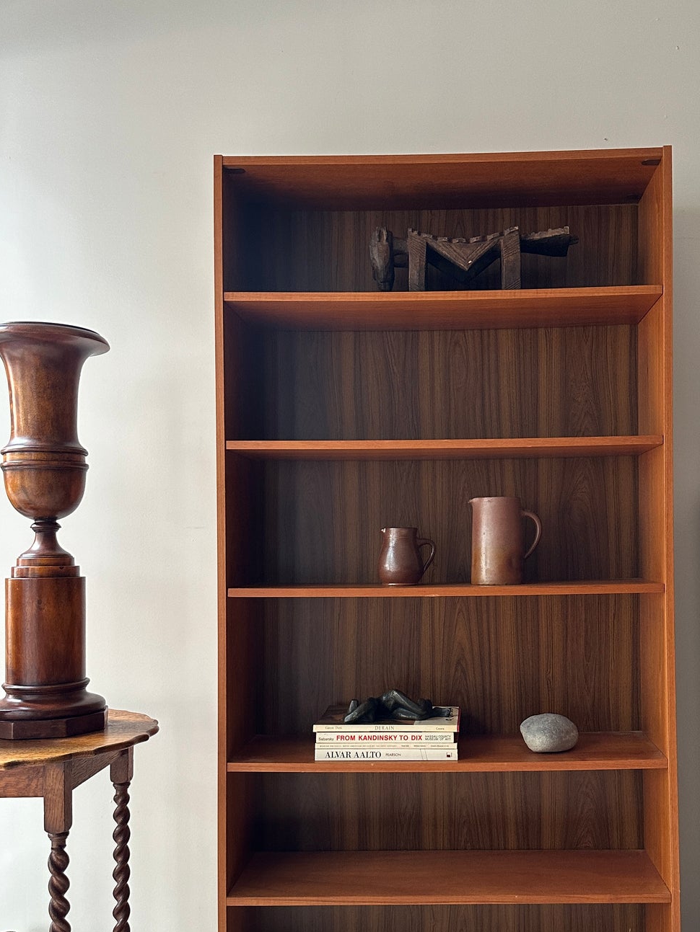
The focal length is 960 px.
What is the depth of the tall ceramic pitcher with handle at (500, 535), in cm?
195.4
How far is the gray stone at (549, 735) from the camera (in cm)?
194.5
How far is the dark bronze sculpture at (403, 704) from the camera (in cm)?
198.7
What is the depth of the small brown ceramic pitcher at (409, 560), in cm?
194.6
